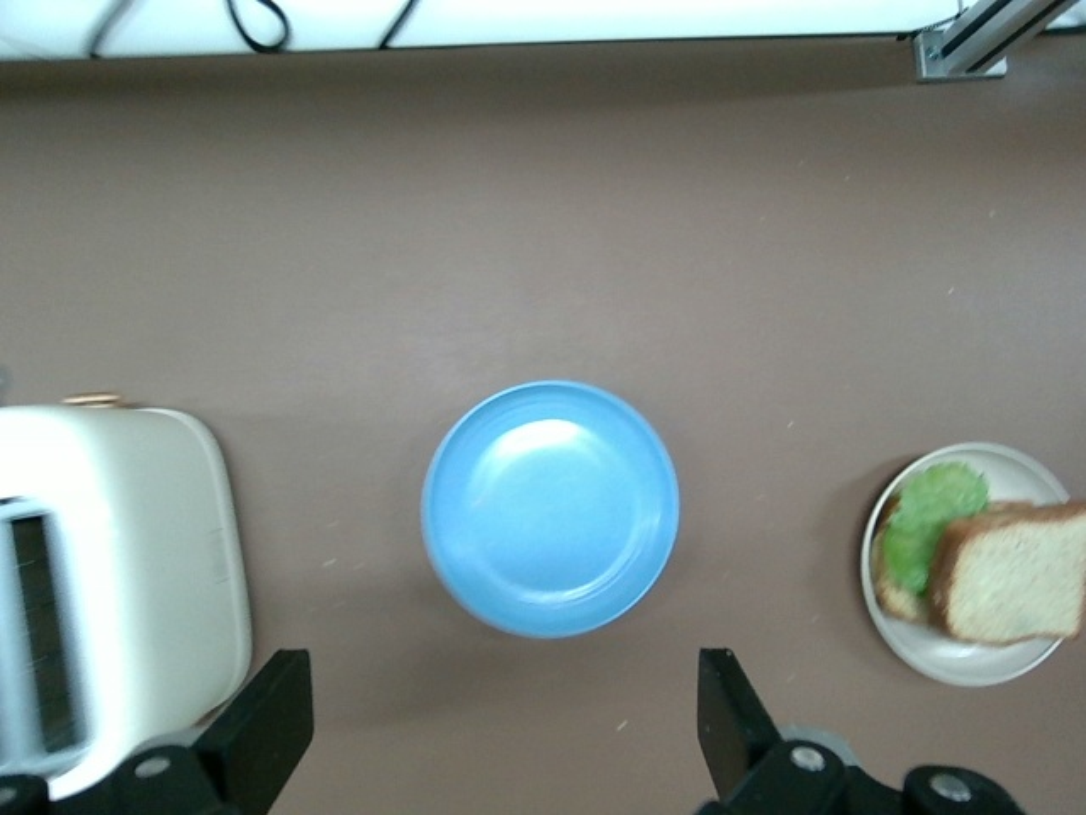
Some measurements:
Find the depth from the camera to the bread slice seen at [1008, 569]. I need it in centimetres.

50.6 cm

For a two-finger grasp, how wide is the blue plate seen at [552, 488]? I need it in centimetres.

20.0 cm

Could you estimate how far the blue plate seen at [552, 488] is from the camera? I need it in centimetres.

53.0 cm

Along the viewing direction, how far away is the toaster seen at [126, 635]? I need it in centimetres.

35.7 cm

